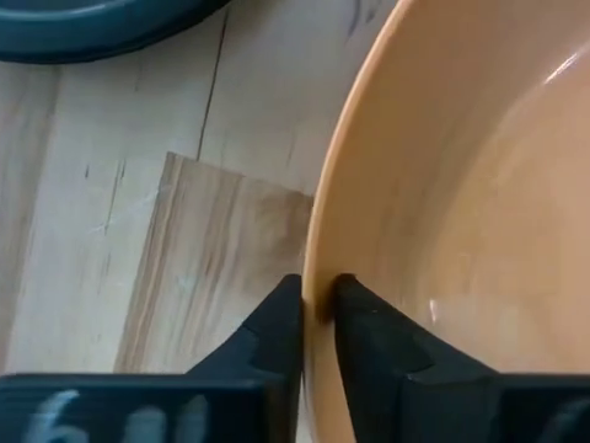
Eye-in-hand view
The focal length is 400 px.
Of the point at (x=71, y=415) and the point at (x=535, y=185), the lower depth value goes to the point at (x=71, y=415).
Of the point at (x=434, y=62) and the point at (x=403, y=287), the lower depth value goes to the point at (x=434, y=62).
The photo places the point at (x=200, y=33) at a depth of 102 mm.
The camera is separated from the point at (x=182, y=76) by 104 mm.
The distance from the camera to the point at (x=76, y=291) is 117 mm.
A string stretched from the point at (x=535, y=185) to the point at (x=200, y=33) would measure 99 mm.
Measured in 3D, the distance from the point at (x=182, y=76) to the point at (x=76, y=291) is 70 mm.
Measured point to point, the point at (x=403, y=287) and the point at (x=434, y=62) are 60 mm apart.
